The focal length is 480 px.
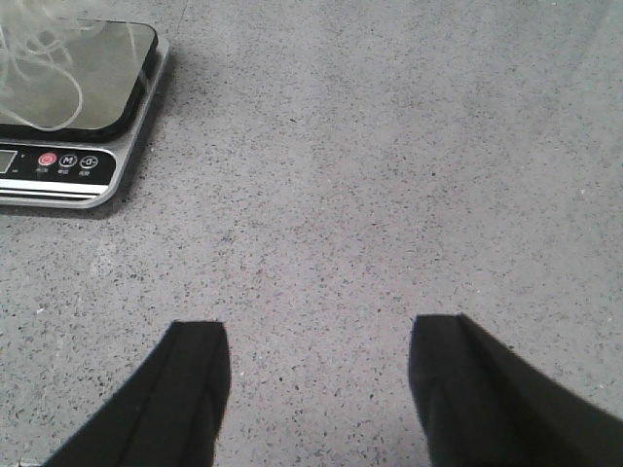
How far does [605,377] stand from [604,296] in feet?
0.19

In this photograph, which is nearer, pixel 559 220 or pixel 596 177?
pixel 559 220

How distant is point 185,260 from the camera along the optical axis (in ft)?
1.05

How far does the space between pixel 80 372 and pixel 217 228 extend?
12.2 centimetres

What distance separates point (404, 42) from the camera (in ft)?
1.63

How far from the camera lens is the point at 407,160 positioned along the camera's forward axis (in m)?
0.39

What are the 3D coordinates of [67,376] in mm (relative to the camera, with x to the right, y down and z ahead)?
(-134, 85, 268)

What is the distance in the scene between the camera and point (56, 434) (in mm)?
250

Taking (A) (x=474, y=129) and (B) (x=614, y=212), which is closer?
(B) (x=614, y=212)

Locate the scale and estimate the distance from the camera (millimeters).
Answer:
(68, 107), 354 millimeters

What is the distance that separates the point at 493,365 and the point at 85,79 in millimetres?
380

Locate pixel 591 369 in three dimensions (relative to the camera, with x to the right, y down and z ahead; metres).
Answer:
(0.167, 0.087, 0.286)

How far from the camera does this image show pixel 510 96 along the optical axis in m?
0.45

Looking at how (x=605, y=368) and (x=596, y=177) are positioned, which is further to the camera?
(x=596, y=177)

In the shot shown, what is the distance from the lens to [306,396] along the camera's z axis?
268 mm

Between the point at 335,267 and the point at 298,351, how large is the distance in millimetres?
65

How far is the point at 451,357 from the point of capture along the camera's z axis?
9.2 centimetres

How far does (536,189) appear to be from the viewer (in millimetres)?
375
